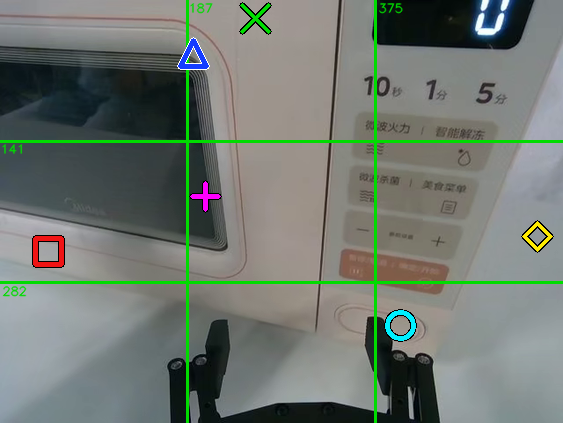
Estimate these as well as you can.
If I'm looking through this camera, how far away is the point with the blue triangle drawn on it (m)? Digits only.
0.159
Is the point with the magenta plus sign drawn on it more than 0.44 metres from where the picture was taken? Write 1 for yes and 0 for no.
0
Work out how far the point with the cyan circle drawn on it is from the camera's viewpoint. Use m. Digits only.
0.217
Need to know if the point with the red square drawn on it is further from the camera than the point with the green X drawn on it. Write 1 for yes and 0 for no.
1
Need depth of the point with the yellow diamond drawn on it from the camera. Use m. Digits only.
0.360
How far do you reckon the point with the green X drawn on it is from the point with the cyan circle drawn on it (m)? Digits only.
0.189
